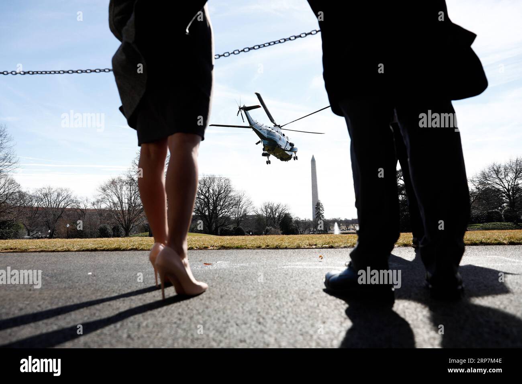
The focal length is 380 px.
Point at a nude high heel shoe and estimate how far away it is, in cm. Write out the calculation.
Pixel: (177, 273)
Endpoints: (158, 253), (197, 294)
Size in the image = √((197 - 158)² + (294 - 253)²) = 57 px
Actual size ≈ 19.2 cm
Depth = focal length × actual size / size in the image = 380 × 19.2 / 57 = 128.0 cm
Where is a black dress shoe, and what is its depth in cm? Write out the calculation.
Pixel: (353, 284)
Endpoints: (325, 277), (392, 293)
Size in the image = √((392 - 325)² + (293 - 277)²) = 69 px
Actual size ≈ 23.8 cm
Depth = focal length × actual size / size in the image = 380 × 23.8 / 69 = 131.1 cm
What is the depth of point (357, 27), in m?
1.319
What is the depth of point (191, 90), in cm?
145.7
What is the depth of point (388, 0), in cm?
130.4
